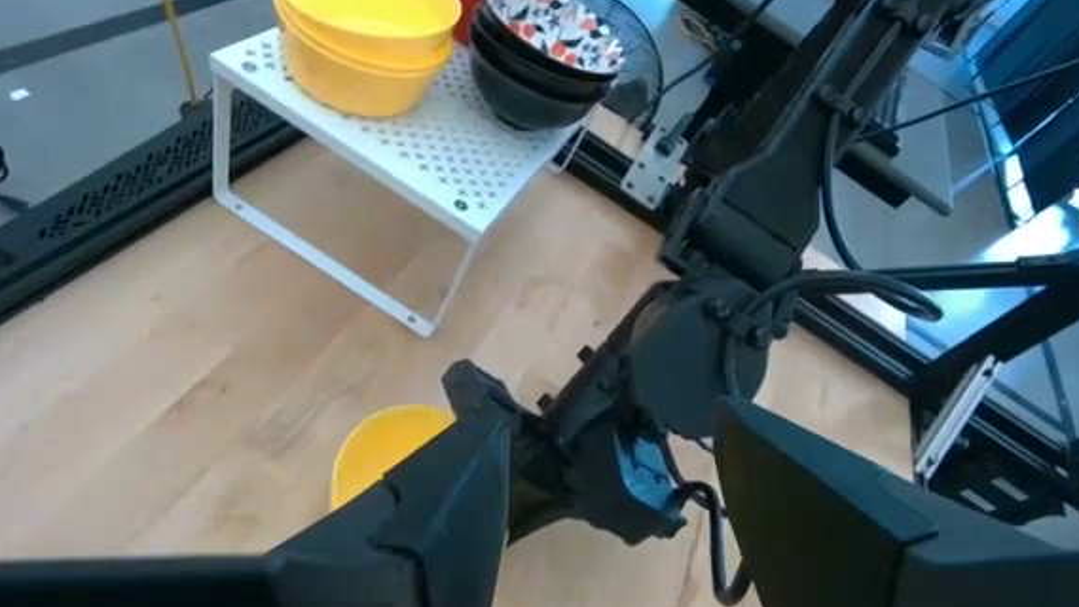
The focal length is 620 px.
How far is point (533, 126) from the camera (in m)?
0.470
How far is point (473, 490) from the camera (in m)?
0.078
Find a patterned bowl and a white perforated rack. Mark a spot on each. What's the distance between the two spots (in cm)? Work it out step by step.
Patterned bowl: at (541, 14), depth ≈ 46.6 cm
White perforated rack: at (440, 154), depth ≈ 44.0 cm
Difference in the image plane ≈ 13.5 cm
Depth difference = 46.6 − 44.0 = 2.6 cm
Straight-line distance = √(difference in the image plane² + depth difference²) = √(13.5² + 2.6²) = 13.7 cm
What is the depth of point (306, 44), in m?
0.377
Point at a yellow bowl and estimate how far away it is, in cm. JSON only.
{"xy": [382, 10], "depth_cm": 40.1}
